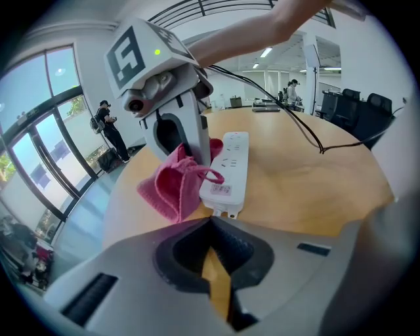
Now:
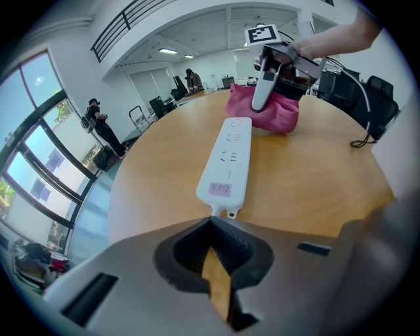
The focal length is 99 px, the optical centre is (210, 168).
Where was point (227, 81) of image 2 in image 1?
[234, 101]
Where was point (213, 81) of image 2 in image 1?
[221, 100]
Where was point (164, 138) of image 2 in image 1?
hidden
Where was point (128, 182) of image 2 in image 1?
[130, 185]
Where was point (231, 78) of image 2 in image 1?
[239, 98]
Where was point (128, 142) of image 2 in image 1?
[135, 148]
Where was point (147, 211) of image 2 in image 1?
[146, 216]
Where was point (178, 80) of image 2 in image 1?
hidden
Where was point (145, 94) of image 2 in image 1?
hidden
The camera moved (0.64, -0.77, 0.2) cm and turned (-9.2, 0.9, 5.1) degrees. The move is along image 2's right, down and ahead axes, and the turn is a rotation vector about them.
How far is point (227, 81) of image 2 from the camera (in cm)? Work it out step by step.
Match in image 1: (234, 101)
Lens distortion: too large to triangulate
Depth ≈ 416.5 cm
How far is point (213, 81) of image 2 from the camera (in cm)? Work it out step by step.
Match in image 1: (221, 100)
Lens distortion: too large to triangulate
Depth ≈ 430.3 cm
